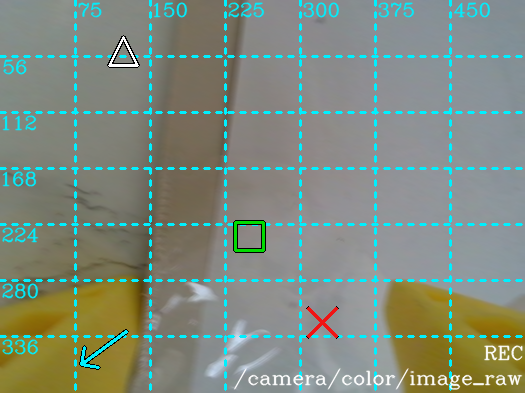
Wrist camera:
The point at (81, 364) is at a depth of 6.5 cm.
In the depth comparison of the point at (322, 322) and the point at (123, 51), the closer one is the point at (123, 51).
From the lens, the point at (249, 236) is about 10.4 cm away.
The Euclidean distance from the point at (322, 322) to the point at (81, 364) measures 9.8 cm.
